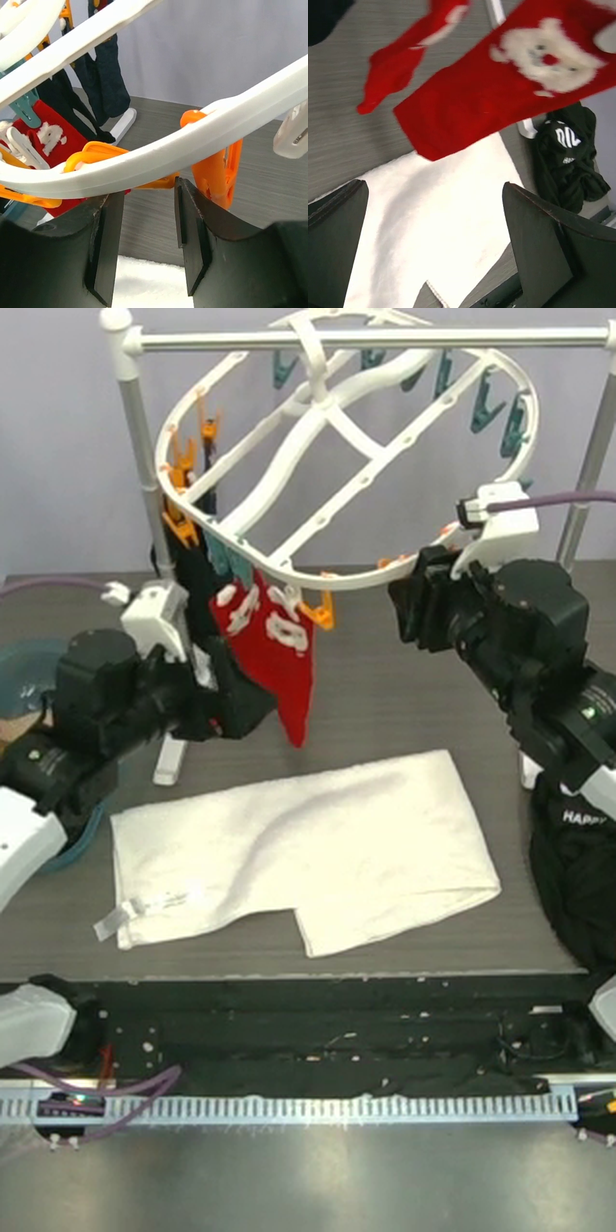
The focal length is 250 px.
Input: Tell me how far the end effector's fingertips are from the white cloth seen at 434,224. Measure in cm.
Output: 26.9
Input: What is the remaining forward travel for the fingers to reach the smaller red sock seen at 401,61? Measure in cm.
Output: 8.2
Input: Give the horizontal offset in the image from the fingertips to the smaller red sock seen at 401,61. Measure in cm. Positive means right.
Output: -2.3
